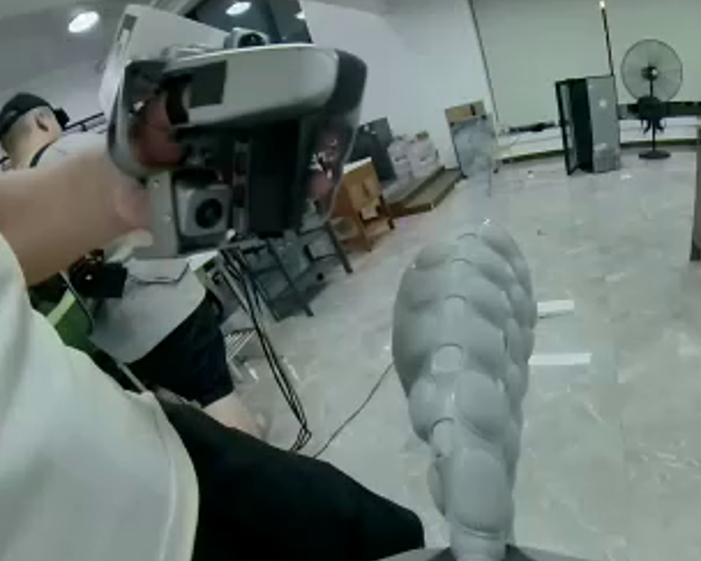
Question: Seen from the camera, which is farther off, the surface at (395, 479) or the surface at (656, 165)?
Answer: the surface at (656, 165)

Question: Tell me which of the surface at (409, 435) and the surface at (370, 331) sits nearer to the lens.
Answer: the surface at (409, 435)

Question: I'm wondering how far the surface at (549, 425) is from the surface at (409, 435). [m]
Answer: 0.57m

Question: How much distance separates the camera from the surface at (303, 303)? [m]
Answer: 2.76m

Question: Distance of the surface at (377, 234) from the lens? [m]
Answer: 3.70m

Question: In this picture, how far from the camera is the surface at (549, 425)? [m]
Answer: 1.00m

Question: Can you estimate how far the surface at (370, 331) is from the surface at (377, 234)? [m]
Answer: 1.74m

Question: What distance is there between the surface at (656, 165) and the surface at (395, 479)? [m]
Answer: 3.86m

